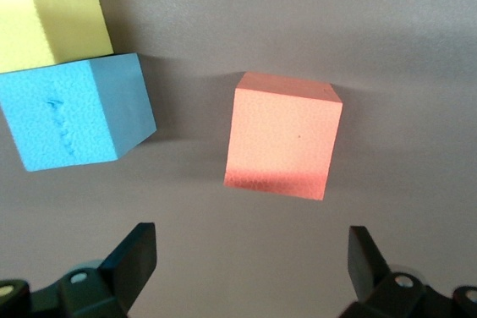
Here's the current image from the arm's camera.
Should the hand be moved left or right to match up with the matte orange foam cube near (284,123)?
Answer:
Going by the photo, right.
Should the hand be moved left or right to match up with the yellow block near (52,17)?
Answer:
Going by the photo, left.
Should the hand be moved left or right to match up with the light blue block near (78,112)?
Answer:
Going by the photo, left.
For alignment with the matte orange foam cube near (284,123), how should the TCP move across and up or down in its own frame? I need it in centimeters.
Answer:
You'd move 1.7 cm to the right and 5.8 cm up.
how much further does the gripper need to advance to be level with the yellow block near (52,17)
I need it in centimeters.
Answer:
Close to 2.5 cm.
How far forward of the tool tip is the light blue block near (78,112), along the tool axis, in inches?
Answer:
1.0 in or so.
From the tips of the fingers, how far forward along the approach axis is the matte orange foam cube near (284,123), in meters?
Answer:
0.023 m ahead.
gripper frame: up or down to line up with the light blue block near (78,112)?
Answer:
In the gripper frame, pointing straight at the light blue block near (78,112) requires the gripper to move up.
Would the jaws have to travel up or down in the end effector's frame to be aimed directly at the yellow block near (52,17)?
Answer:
In the tool frame, the vertical direction toward the yellow block near (52,17) is up.
